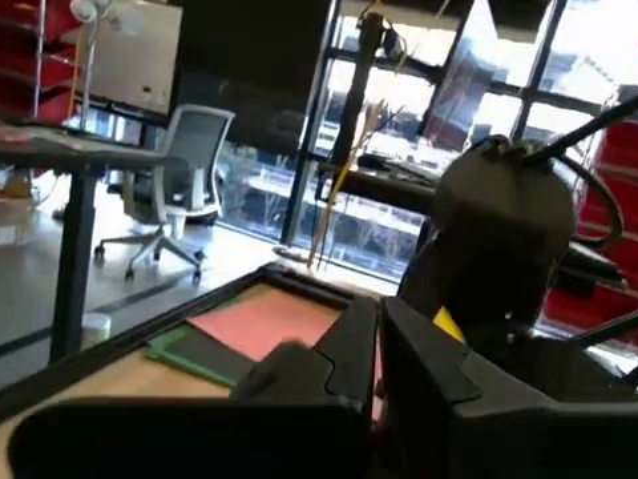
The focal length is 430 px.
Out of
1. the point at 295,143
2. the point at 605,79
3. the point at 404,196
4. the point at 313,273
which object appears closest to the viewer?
the point at 313,273

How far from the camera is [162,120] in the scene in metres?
3.79

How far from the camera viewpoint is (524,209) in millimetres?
188

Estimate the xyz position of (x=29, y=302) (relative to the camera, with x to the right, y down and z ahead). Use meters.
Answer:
(-1.420, 0.311, 2.163)

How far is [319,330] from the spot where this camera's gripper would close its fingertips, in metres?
0.61

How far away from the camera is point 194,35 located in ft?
12.07

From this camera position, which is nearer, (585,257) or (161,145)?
(585,257)

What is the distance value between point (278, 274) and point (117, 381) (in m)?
0.42

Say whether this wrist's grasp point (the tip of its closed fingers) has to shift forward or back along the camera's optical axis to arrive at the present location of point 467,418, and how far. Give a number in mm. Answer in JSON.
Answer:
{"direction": "back", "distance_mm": 56}

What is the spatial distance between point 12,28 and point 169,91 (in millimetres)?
1098

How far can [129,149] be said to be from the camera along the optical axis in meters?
1.53

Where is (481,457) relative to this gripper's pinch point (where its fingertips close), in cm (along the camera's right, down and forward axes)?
(0.4, 0.5, -6.0)

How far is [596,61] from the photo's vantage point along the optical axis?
275.3cm

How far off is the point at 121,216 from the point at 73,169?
215.3cm

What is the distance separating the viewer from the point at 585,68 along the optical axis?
2792 mm

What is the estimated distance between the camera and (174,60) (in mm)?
3697

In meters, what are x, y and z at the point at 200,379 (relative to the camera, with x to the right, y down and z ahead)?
(-0.141, 0.167, 0.515)

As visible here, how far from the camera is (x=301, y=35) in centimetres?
350.0

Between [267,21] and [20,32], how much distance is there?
174.7 cm

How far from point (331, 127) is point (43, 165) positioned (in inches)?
104.64

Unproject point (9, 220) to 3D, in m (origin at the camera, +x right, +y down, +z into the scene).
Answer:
(-1.825, -0.114, 2.608)

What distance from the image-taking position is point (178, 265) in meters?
3.02

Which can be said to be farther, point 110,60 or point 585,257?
point 110,60

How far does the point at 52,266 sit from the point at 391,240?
95.19 inches

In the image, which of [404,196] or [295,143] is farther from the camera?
[295,143]

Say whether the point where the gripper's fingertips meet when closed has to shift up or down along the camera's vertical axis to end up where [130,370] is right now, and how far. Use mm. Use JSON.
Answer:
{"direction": "down", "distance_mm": 131}

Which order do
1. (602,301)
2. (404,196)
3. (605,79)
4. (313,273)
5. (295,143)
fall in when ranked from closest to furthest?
(313,273) < (404,196) < (602,301) < (605,79) < (295,143)
